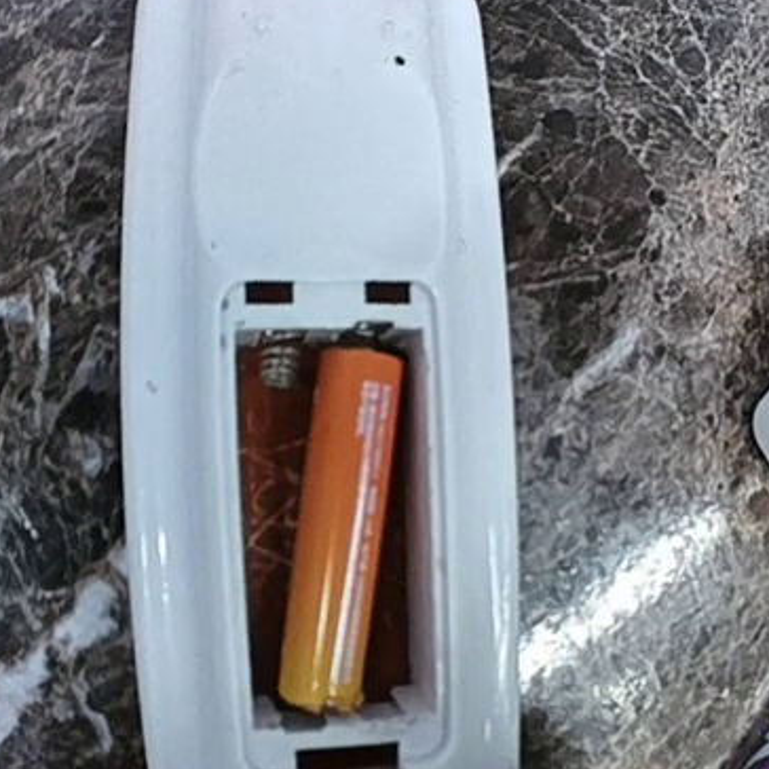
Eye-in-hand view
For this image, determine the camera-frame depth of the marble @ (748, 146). 11.4 centimeters
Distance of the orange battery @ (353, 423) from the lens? 8.2 centimeters
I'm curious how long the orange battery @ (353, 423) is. 4.3 centimeters
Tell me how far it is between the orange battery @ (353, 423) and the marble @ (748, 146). 9.8 centimeters
